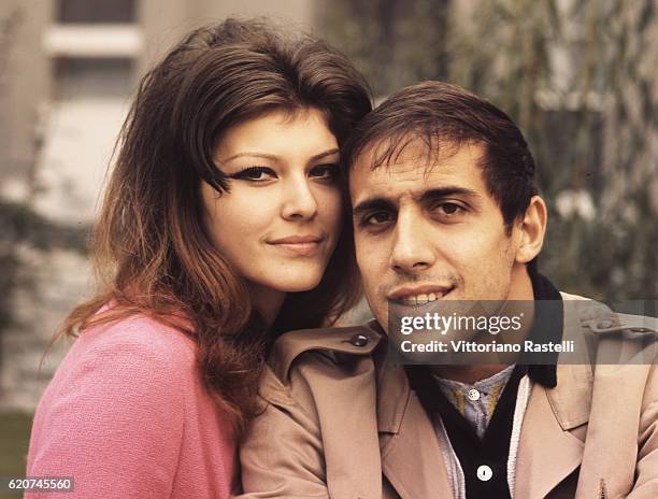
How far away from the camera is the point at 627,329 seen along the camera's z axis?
7.57 ft

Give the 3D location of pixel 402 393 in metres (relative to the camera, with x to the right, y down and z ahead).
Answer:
(0.17, 0.32, 2.45)

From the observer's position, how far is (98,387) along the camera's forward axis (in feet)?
7.08

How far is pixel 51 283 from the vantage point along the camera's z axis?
671cm

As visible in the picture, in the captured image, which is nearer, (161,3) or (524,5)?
(524,5)

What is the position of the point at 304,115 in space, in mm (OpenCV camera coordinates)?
(-56, -312, 2527)

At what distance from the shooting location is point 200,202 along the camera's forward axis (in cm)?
259

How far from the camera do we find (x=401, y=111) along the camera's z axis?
2414 millimetres

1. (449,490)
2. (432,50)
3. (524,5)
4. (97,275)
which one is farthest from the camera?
(432,50)

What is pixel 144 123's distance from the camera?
8.81 feet

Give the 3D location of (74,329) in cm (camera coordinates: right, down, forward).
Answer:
(-65, 20, 276)

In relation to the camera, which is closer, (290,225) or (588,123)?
(290,225)

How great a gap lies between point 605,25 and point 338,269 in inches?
86.5

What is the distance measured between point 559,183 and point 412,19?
2.27 metres

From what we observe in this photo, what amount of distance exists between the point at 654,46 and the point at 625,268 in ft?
3.37

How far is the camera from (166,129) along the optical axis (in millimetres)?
2604

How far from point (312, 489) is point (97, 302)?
29.7 inches

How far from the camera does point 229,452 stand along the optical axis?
7.79ft

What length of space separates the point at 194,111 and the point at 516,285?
0.84 metres

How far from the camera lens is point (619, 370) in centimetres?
225

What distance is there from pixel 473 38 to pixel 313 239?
244 centimetres

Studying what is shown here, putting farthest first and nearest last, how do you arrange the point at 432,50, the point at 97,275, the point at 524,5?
the point at 432,50 > the point at 524,5 > the point at 97,275
